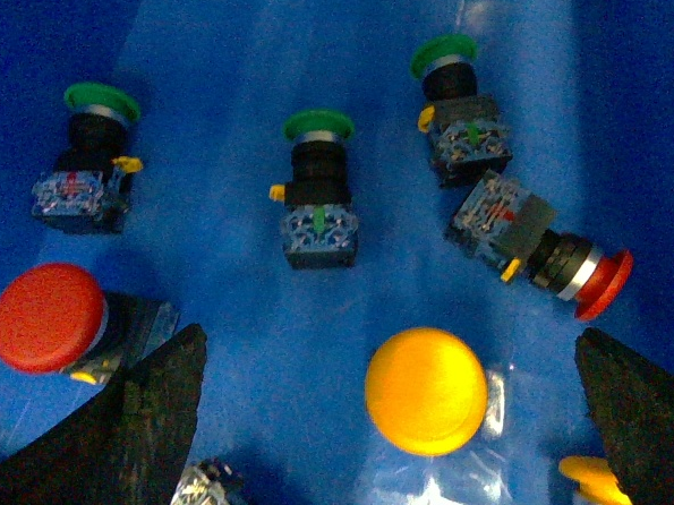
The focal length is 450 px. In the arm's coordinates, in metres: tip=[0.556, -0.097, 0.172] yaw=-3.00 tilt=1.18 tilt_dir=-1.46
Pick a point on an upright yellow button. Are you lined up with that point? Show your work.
Upright yellow button: pixel (425, 390)
Going straight down, the gripper lands at: (345, 454)
Offset right in the picture ≈ 0.020 m
Offset up in the picture ≈ 0.005 m
Picture right, in the arm's axes = (cos(yaw), sin(yaw)) = (cos(-3.00), sin(-3.00)) = (-0.990, -0.141)
Picture up, in the arm's axes = (-sin(yaw), cos(yaw)) = (0.141, -0.990)
Move = offset right · picture right + offset up · picture up = 0.020 · (-0.990, -0.141) + 0.005 · (0.141, -0.990) = (-0.019, -0.008) m
Target = tip + move = (0.556, -0.097) + (-0.019, -0.008) = (0.537, -0.105) m
Distance to move = √((-0.019)² + (-0.008)²) = 0.021 m
Lined up (within 0.02 m)? 0.021 ≥ 0.02, so no
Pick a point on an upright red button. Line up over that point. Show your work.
Upright red button: pixel (45, 317)
Going straight down, the gripper lands at: (345, 454)
Offset right in the picture ≈ -0.110 m
Offset up in the picture ≈ 0.029 m
Picture right, in the arm's axes = (cos(yaw), sin(yaw)) = (cos(-3.00), sin(-3.00)) = (-0.990, -0.141)
Picture up, in the arm's axes = (-sin(yaw), cos(yaw)) = (0.141, -0.990)
Move = offset right · picture right + offset up · picture up = -0.110 · (-0.990, -0.141) + 0.029 · (0.141, -0.990) = (0.113, -0.013) m
Target = tip + move = (0.556, -0.097) + (0.113, -0.013) = (0.669, -0.110) m
Distance to move = √(0.113² + (-0.013)²) = 0.114 m
Lined up before the move (within 0.02 m)? 0.114 ≥ 0.02, so no
